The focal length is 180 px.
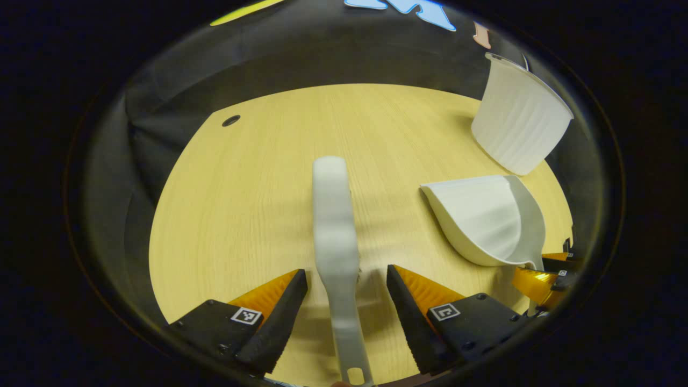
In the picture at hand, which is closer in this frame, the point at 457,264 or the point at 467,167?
the point at 457,264

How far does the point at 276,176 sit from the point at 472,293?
27.0cm

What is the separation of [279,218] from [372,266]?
0.104 meters

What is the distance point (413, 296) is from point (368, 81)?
1.689 feet

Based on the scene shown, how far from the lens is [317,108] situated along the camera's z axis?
274 mm

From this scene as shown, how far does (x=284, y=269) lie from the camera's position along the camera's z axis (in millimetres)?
139

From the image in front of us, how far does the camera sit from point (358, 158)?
20.2cm

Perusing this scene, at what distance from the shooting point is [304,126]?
0.242 m

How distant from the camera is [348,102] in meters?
0.287

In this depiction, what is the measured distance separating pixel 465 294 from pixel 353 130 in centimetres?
27.3

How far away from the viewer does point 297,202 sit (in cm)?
17.4

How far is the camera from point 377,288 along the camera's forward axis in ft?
0.424

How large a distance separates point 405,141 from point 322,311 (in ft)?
0.817

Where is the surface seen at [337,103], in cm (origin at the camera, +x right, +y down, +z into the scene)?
(-1.2, -20.3, 28.5)

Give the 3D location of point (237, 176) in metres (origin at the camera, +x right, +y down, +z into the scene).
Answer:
(-0.140, -0.031, 0.195)

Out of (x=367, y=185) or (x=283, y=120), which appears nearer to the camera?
(x=367, y=185)

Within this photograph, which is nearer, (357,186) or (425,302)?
(425,302)

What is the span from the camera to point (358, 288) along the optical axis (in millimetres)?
130

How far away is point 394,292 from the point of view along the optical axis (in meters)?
0.100

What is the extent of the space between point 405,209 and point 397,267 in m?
0.073

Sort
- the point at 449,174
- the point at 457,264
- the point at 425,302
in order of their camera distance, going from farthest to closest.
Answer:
the point at 449,174, the point at 457,264, the point at 425,302

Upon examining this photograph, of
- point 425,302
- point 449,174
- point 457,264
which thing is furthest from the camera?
point 449,174

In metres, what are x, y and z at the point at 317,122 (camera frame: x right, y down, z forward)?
(-0.041, -0.133, 0.246)
